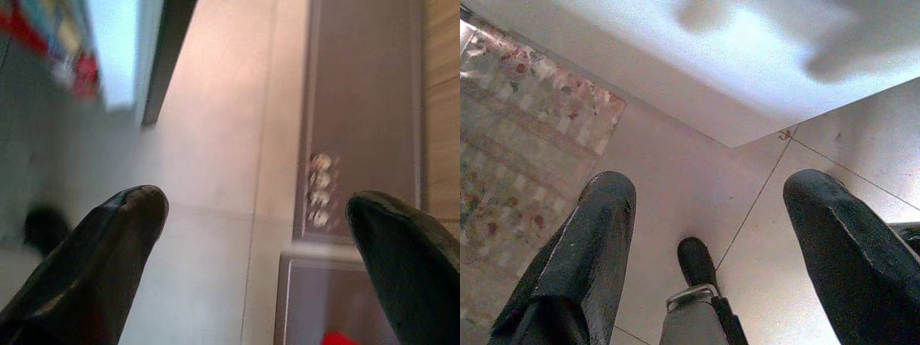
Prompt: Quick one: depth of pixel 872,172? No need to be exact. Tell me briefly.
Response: Roughly 65 centimetres from the viewpoint.

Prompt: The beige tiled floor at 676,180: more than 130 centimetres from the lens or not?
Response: nope

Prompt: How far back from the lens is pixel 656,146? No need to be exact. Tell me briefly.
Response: Approximately 65 centimetres.

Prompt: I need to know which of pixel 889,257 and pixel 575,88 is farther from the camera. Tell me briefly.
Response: Pixel 575,88.

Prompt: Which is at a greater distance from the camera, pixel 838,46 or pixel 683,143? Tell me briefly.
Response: pixel 683,143

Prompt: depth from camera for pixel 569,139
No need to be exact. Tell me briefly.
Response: 64 centimetres.

